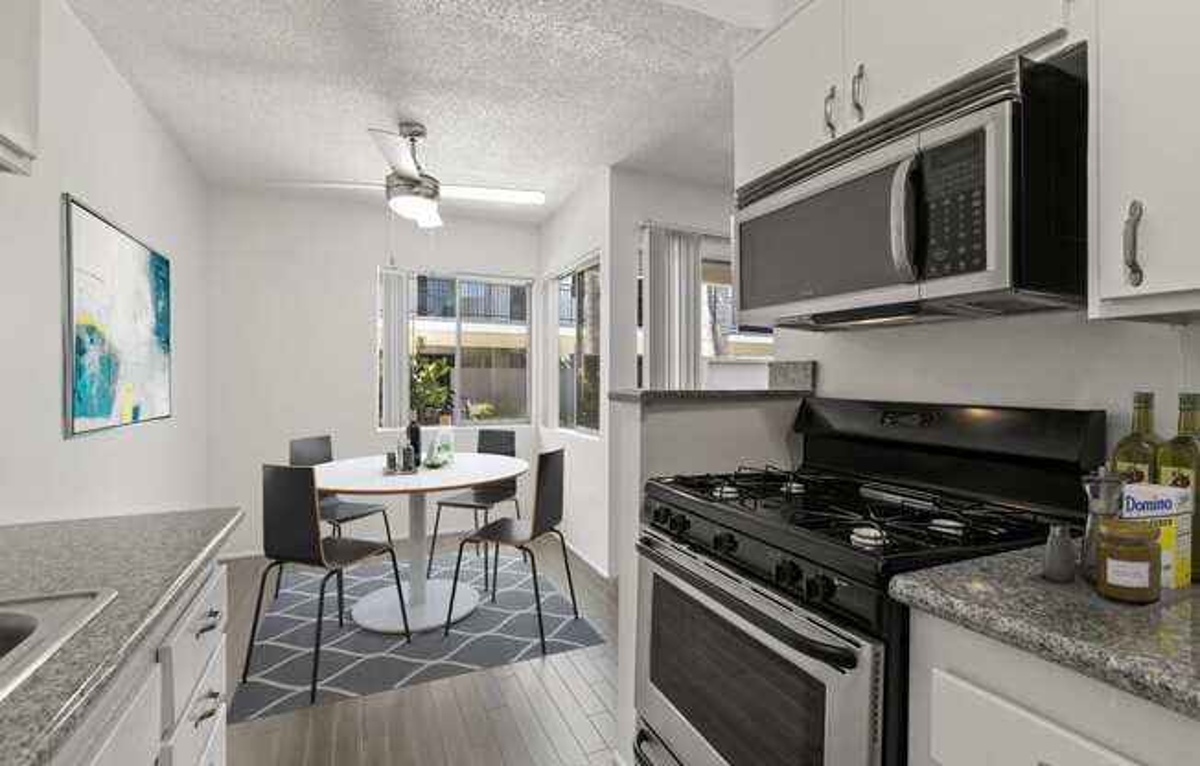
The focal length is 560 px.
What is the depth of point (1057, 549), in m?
0.950
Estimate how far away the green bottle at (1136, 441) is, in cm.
109.4
